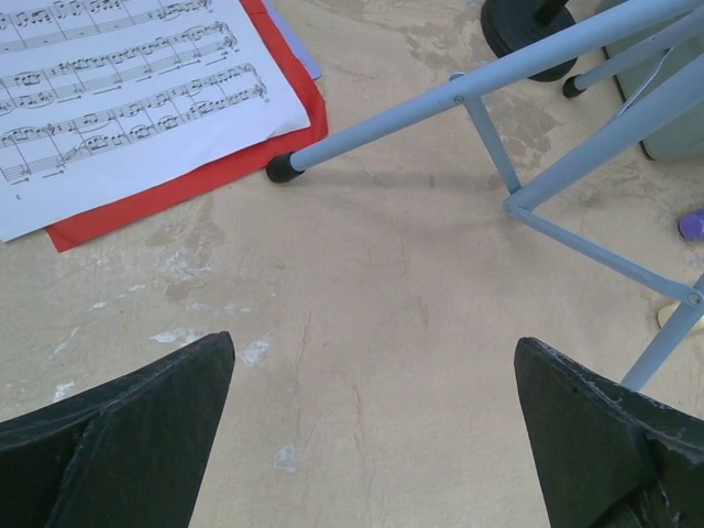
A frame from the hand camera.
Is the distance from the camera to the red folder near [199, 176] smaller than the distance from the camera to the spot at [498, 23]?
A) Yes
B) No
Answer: A
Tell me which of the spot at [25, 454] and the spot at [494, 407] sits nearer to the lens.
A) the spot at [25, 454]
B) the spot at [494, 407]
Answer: A
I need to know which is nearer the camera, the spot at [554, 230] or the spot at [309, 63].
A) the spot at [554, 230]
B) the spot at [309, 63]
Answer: A
